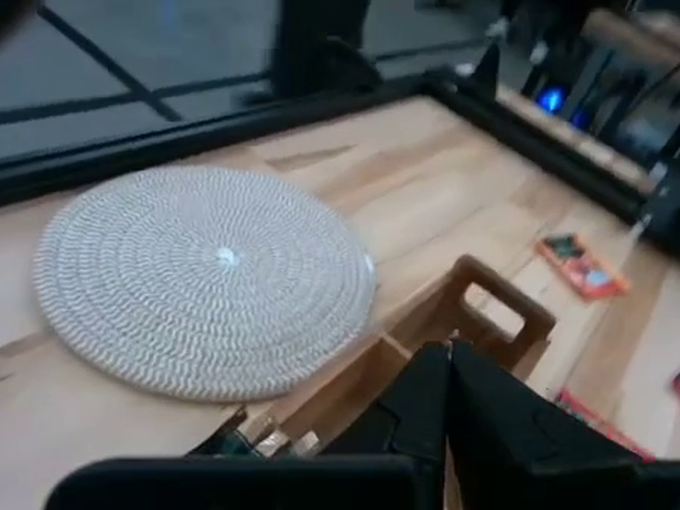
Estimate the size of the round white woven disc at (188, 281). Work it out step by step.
True size ≈ 18.7 cm
Endpoints: (35, 259), (370, 307)
Size in pixels = √((370 - 35)² + (307 - 259)²) = 338 px
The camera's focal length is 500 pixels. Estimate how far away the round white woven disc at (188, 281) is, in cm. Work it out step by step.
Distance from the camera = focal length × true size / size in pixels = 500 × 18.7 / 338 = 27.7 cm
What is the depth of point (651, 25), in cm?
166.8
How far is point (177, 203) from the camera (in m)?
0.329
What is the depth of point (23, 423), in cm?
21.2
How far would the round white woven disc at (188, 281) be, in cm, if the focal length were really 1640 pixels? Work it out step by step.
Distance from the camera = focal length × true size / size in pixels = 1640 × 18.7 / 338 = 90.7 cm
